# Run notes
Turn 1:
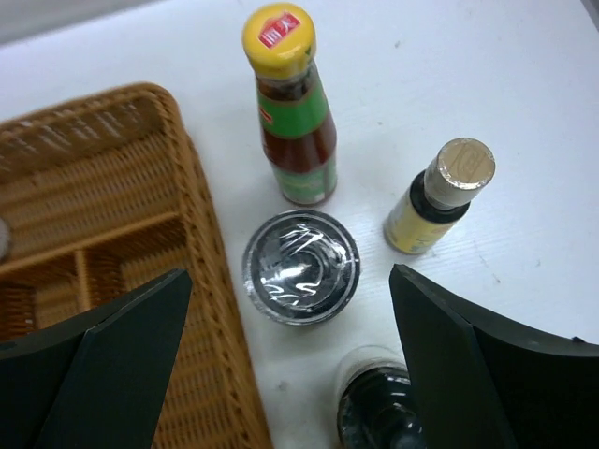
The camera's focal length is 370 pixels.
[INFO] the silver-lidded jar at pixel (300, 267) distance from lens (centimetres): 19.6
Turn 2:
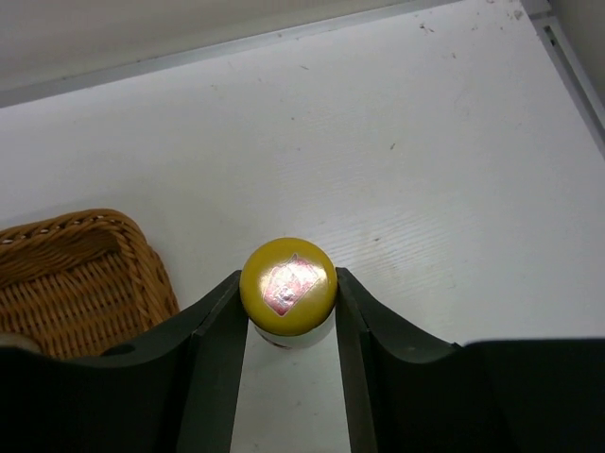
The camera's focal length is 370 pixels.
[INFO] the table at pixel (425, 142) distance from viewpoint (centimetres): 34.7
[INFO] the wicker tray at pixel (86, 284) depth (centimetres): 29.8
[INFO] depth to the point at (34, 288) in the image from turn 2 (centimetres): 29.8
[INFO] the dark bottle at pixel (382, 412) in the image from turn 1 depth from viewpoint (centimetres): 17.8
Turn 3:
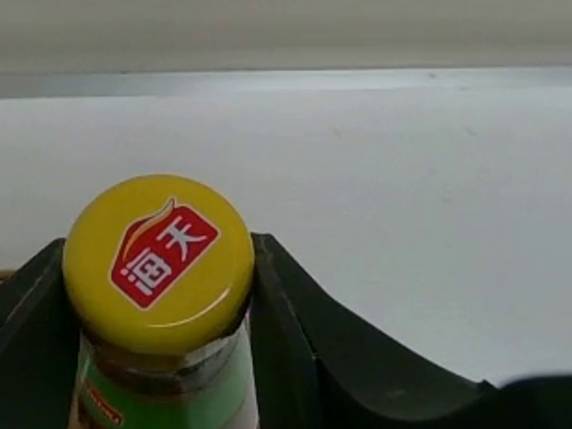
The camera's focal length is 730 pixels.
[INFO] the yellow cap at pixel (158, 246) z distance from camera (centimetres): 12.6
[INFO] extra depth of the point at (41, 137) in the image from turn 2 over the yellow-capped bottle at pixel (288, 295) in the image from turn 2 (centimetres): 22.0
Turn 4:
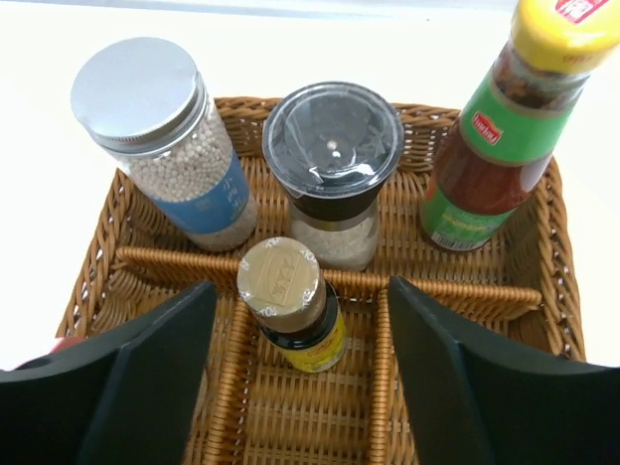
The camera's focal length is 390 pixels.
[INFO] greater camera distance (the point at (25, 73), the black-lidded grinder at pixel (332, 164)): point at (25, 73)
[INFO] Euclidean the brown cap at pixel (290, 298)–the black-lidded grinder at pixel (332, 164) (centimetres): 6.6
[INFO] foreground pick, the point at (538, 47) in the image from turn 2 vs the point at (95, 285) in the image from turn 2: point at (95, 285) in the image from turn 2
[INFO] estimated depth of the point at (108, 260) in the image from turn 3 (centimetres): 12.3
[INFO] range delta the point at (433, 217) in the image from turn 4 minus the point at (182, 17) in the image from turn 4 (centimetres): -17.3
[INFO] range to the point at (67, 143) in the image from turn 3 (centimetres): 48.0
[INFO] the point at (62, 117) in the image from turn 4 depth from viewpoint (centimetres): 37.5
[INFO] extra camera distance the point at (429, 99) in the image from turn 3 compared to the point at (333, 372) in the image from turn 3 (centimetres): 44.3
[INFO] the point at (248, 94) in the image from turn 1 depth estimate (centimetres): 37.2
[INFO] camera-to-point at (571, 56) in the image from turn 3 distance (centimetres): 54.5
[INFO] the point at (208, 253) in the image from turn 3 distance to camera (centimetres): 12.6
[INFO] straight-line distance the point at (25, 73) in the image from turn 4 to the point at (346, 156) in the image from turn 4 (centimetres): 40.9
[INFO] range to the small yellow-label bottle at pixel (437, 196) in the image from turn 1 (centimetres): 19.6
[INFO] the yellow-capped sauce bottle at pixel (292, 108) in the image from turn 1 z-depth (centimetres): 19.3
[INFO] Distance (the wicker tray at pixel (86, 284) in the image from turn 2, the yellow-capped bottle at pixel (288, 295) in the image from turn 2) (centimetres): 24.6
